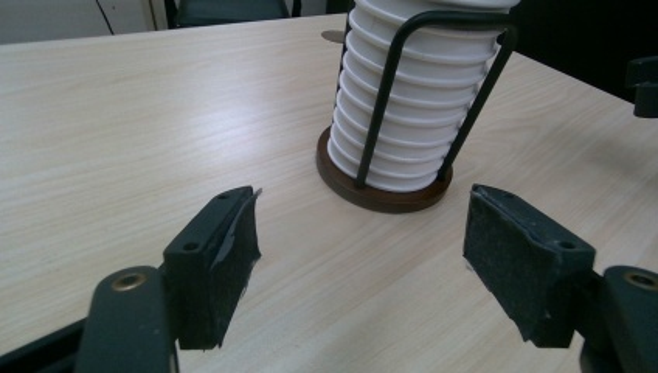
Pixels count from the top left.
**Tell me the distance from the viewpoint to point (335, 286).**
190 mm.

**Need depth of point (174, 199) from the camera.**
222 mm.

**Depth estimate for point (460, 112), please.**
205 mm.

